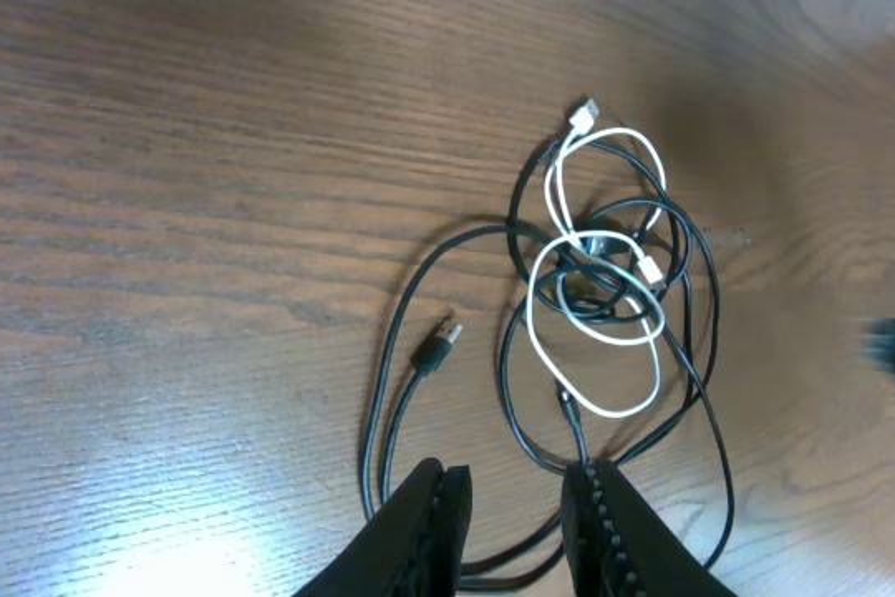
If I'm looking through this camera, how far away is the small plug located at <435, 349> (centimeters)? 29.6 cm
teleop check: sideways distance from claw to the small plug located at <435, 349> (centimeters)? 4.5 cm left
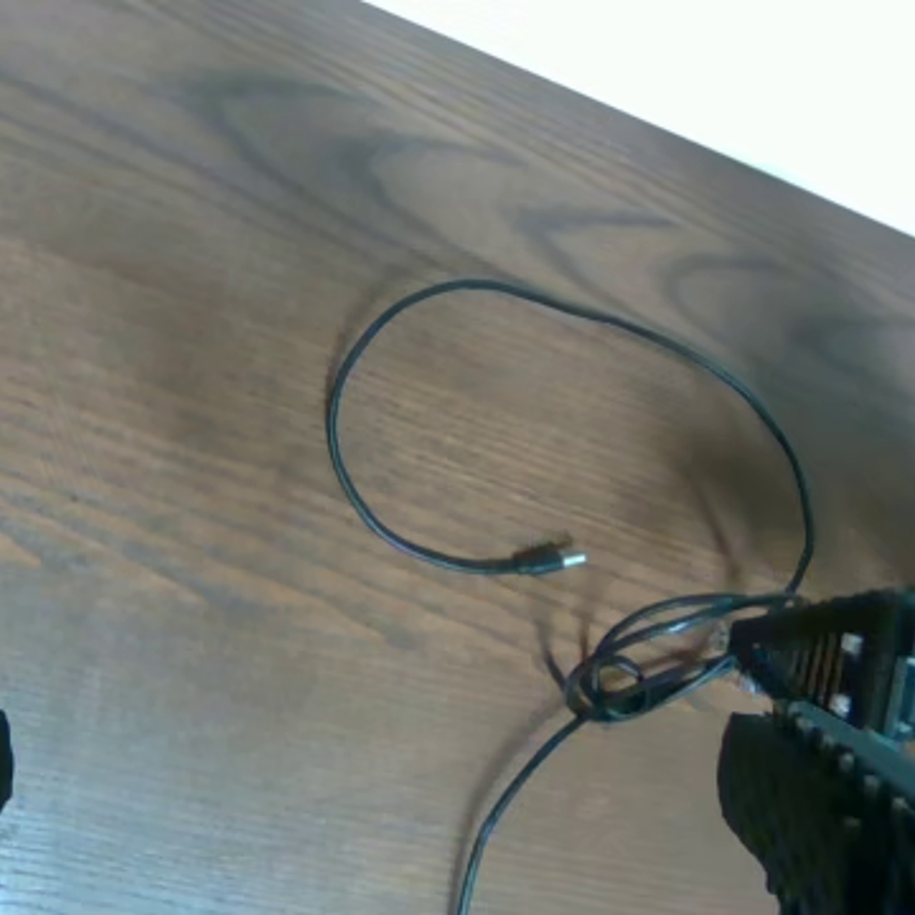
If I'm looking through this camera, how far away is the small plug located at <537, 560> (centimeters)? 43.3 cm
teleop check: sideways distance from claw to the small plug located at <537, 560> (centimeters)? 8.6 cm right
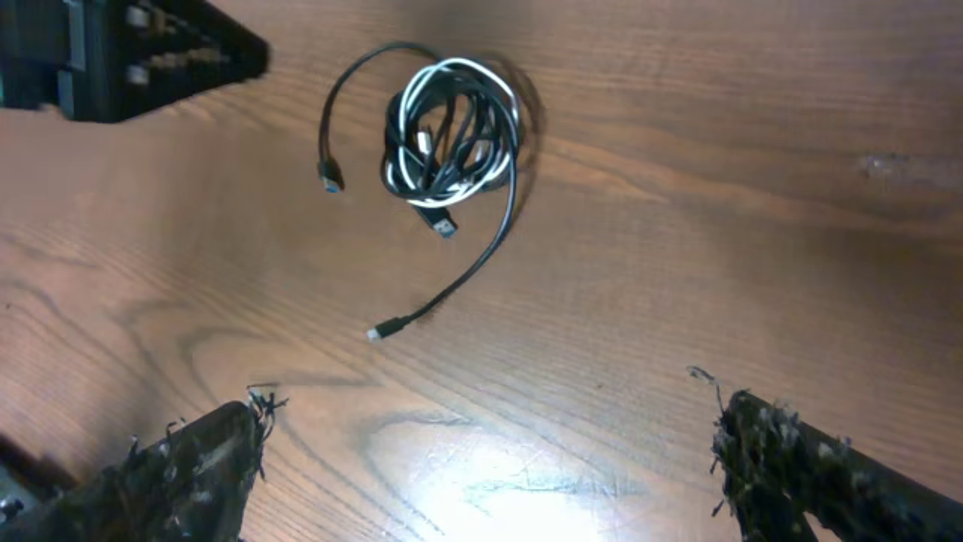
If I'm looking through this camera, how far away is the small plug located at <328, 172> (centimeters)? 42.1 cm
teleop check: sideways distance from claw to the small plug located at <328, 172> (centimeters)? 13.0 cm left
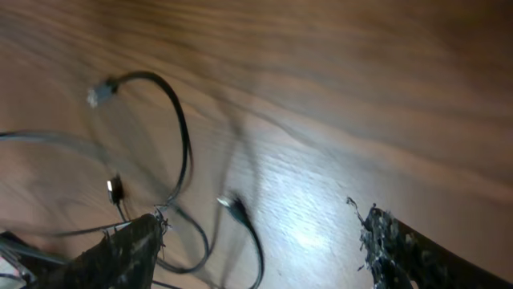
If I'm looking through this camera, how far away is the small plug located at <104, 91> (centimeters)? 28.3 cm
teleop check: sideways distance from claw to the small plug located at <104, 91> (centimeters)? 16.5 cm left
